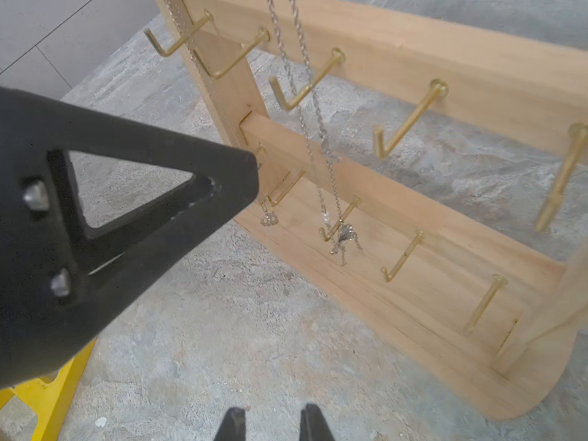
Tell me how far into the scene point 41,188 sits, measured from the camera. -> 2.9 inches
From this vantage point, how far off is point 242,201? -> 4.9 inches
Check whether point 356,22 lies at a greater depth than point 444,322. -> no
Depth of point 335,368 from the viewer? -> 10.0 inches
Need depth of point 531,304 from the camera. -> 6.6 inches
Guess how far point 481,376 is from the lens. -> 9.0 inches
